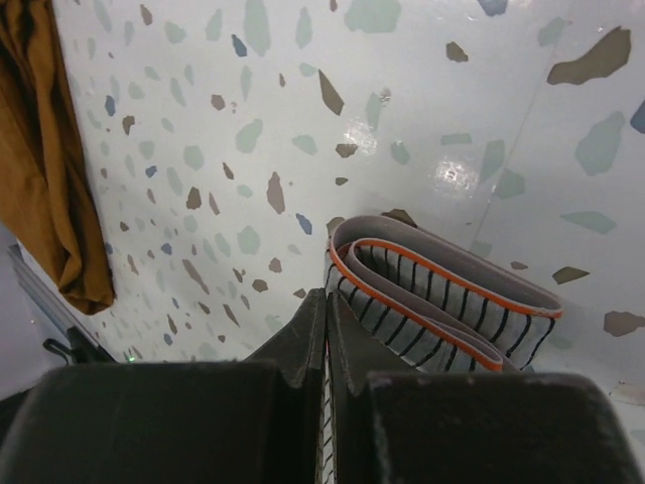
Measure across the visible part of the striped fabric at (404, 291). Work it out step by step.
True span ≈ 8.2 cm
Edge pixels: (325, 252), (534, 355)
Apparent span = √((534 − 325)² + (355 − 252)²) = 233 px
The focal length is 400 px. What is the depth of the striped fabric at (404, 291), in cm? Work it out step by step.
Distance = focal length × true span ÷ apparent span = 400 × 8.2 ÷ 233 = 14.1 cm
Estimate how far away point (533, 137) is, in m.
0.118
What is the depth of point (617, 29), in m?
0.098
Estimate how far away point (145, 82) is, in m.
0.230
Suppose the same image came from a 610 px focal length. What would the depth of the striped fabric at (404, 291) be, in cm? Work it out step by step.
Distance = focal length × true span ÷ apparent span = 610 × 8.2 ÷ 233 = 21.5 cm
